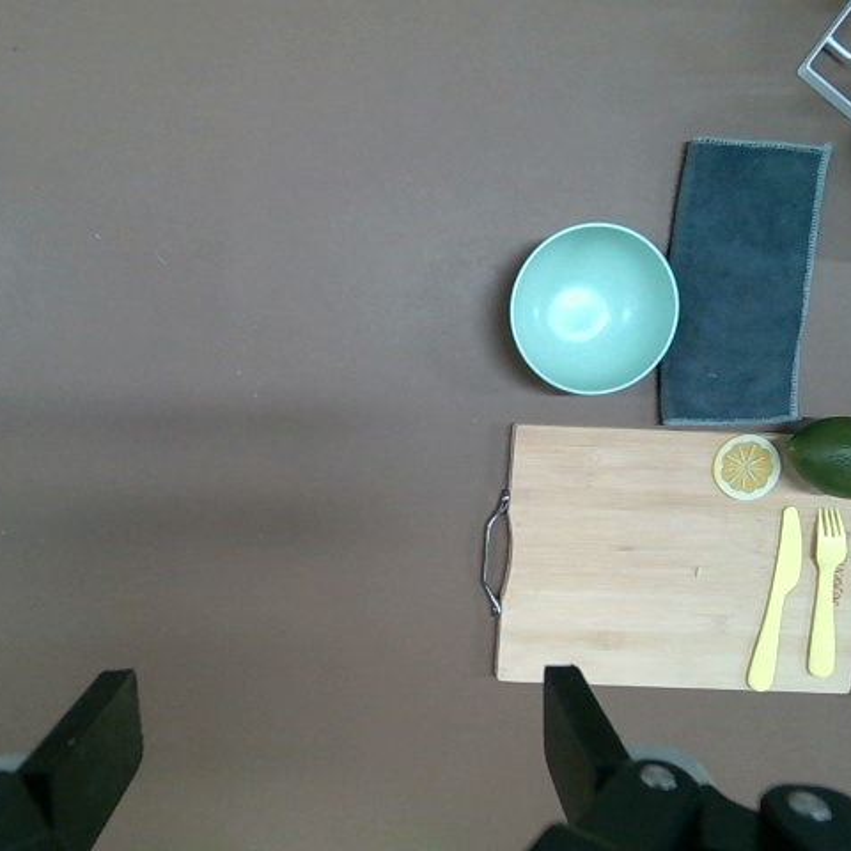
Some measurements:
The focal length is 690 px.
The lemon slice at (745, 468) or the mint green bowl at (594, 300): which is more compact in the real world?
lemon slice

Should the cutting board at (639, 568) go left or right if it is to be horizontally centred in this photo?
left

Left or right: which way does the yellow fork at (832, 530) travel to reach the cutting board at (639, 568) in this shot?
left

Which vertical direction in the frame gets the mint green bowl at (594, 300) over to the yellow fork at (832, 530)?
down

Identify the direction, left or right, in which the lemon slice at (745, 468) must move to be horizontally centred in the picture.
left

